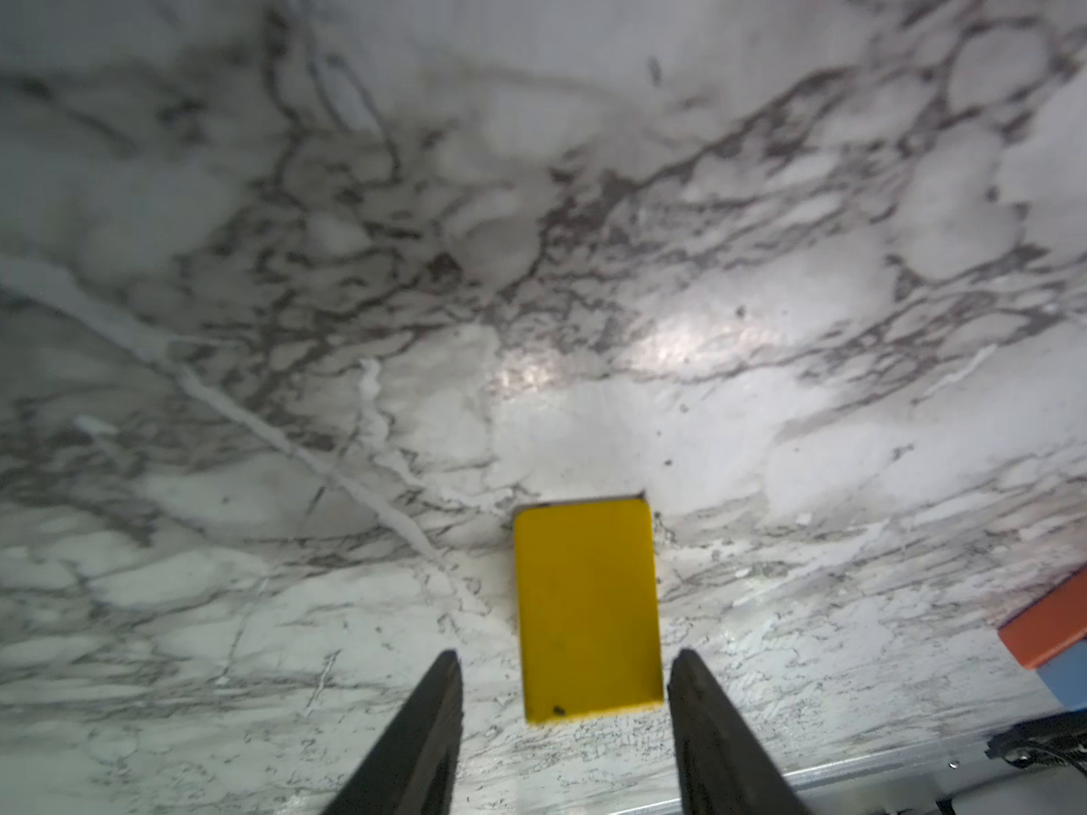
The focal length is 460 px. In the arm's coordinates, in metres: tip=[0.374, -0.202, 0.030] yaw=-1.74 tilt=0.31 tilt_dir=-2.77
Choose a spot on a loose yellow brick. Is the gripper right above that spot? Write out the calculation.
Loose yellow brick: at (586, 606)
Where the gripper would land: (559, 683)
Error right in the picture ~ 0.007 m
Error up in the picture ~ 0.014 m
Picture right, in the arm's axes = (cos(yaw), sin(yaw)) = (cos(-1.74), sin(-1.74)) = (-0.168, -0.986)
Picture up, in the arm's axes = (-sin(yaw), cos(yaw)) = (0.986, -0.168)
Move = error right * picture right + error up * picture up = 0.007 * (-0.168, -0.986) + 0.014 * (0.986, -0.168) = (0.013, -0.009) m
New position = tip + move = (0.374, -0.202) + (0.013, -0.009) = (0.387, -0.211) m
Distance to move = sqrt(0.013**2 + (-0.009)**2) = 0.016 m
Lined up (within 0.02 m)? 0.016 < 0.02, so yes
